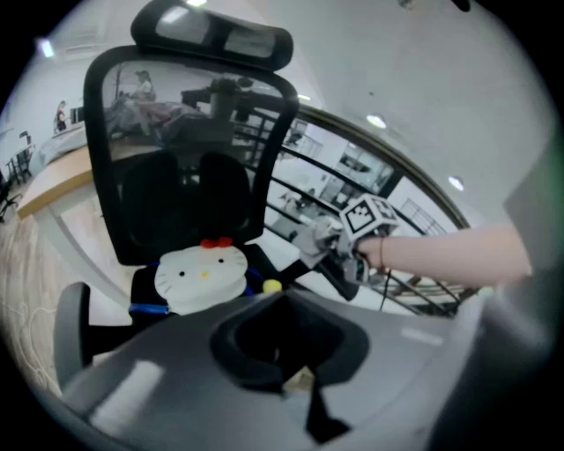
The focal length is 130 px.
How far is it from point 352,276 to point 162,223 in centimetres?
44.1

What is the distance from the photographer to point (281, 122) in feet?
1.034

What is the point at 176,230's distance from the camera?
0.953 feet

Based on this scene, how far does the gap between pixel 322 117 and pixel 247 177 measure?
1.495 feet

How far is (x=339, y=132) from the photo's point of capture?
1.585ft

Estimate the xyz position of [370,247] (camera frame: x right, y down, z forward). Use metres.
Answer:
(0.157, 0.037, 0.213)

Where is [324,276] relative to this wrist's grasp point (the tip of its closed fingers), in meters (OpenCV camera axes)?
(0.095, 0.072, 0.203)

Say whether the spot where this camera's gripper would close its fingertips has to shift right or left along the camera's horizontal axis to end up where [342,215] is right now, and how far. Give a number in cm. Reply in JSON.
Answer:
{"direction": "right", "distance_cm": 10.8}

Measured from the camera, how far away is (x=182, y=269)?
0.266m

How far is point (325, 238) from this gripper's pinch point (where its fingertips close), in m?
0.227

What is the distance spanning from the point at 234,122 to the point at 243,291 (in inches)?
17.75

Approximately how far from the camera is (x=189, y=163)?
24.1 centimetres

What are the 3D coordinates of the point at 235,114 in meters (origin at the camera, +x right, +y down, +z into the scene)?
(-0.111, -0.260, 0.244)

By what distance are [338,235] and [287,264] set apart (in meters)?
0.740

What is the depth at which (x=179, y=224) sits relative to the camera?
0.945ft

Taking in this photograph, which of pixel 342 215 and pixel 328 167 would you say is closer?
pixel 342 215

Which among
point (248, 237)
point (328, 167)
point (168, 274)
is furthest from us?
point (328, 167)

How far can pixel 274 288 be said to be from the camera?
14.73 inches

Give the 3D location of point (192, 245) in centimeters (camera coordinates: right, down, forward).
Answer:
(-27.3, 5.7, 35.0)

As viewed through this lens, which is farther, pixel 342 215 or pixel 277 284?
pixel 277 284

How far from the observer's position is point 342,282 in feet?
0.956

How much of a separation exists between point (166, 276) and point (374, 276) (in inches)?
17.61

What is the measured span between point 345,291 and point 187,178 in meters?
0.450

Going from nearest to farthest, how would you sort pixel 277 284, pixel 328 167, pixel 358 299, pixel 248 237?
pixel 277 284
pixel 248 237
pixel 328 167
pixel 358 299

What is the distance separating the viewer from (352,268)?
0.749 ft

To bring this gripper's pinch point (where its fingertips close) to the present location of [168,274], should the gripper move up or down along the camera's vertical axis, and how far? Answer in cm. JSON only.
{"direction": "down", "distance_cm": 5.9}

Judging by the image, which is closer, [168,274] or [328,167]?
[168,274]
